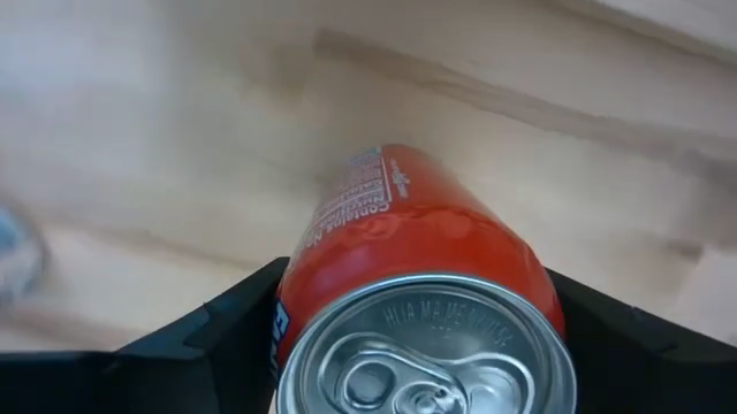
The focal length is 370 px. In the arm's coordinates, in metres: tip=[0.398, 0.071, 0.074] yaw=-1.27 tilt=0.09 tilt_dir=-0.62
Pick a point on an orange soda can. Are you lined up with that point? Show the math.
Orange soda can: at (403, 231)
Spot straight below the gripper: (406, 275)
Error right in the picture ≈ -0.005 m
Error up in the picture ≈ 0.025 m
Picture right, in the arm's axes = (cos(yaw), sin(yaw)) = (cos(-1.27), sin(-1.27)) = (0.296, -0.955)
Picture up, in the arm's axes = (-sin(yaw), cos(yaw)) = (0.955, 0.296)
Move = error right × picture right + error up × picture up = -0.005 × (0.296, -0.955) + 0.025 × (0.955, 0.296) = (0.022, 0.012) m
New position = tip + move = (0.398, 0.071) + (0.022, 0.012) = (0.420, 0.083) m
Length of the move = √(0.022² + 0.012²) = 0.025 m
Lined up (within 0.02 m)? 0.025 ≥ 0.02, so no
